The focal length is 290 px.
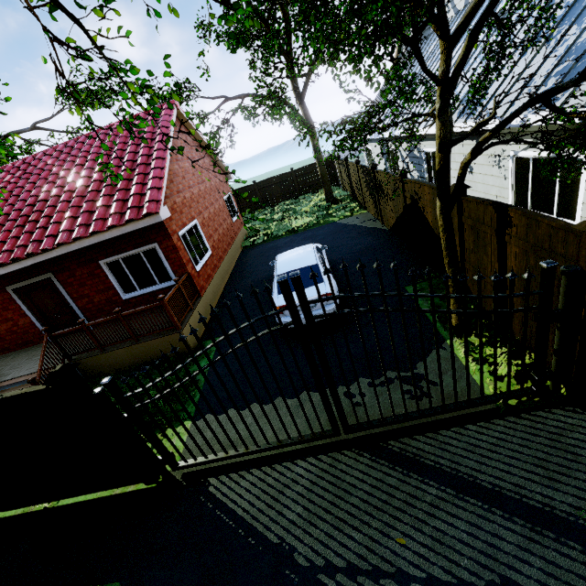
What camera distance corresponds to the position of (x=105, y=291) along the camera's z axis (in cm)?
961

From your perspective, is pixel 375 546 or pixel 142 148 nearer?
pixel 375 546

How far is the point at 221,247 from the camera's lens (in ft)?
42.6

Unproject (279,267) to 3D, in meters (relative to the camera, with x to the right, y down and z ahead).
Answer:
(-0.36, -0.69, 8.02)

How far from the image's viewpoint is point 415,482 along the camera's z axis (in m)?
3.88

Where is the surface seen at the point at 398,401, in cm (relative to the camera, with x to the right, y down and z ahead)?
(180, 185, 500)

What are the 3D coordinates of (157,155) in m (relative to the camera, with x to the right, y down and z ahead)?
(-4.27, -4.33, 9.21)

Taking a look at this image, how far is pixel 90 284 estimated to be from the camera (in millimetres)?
9484

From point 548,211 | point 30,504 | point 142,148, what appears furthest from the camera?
point 142,148

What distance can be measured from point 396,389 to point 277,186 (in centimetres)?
2245

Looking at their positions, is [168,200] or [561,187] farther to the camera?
[168,200]

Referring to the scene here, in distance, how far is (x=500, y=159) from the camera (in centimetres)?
714

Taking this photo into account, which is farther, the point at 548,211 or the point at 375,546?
the point at 548,211

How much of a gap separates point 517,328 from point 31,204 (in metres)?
13.9

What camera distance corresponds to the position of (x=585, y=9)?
5.24 meters

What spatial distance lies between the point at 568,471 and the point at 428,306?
152 inches

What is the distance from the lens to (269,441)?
5094 mm

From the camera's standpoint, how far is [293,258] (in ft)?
26.7

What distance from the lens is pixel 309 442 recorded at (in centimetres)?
475

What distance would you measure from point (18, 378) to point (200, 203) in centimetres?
825

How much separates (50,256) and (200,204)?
5.37 metres

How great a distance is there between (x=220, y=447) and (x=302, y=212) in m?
16.3

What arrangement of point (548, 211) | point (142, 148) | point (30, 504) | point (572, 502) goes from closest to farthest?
point (572, 502)
point (30, 504)
point (548, 211)
point (142, 148)
